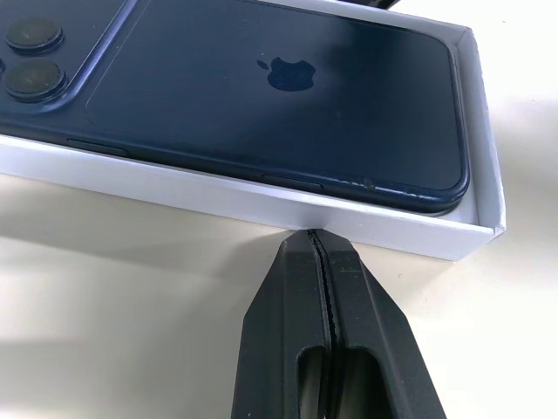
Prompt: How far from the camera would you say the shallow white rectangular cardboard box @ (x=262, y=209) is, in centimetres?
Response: Its depth is about 9.3 centimetres.

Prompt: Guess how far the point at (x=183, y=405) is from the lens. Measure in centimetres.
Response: I'd say 8.1 centimetres.

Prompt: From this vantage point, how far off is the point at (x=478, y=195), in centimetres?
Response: Roughly 9.9 centimetres.

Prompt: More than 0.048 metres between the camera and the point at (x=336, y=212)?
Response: Yes

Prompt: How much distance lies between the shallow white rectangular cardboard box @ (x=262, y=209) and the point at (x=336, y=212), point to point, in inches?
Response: I get 0.8 inches.

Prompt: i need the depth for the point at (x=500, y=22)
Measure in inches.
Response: Roughly 6.9 inches from the viewpoint.

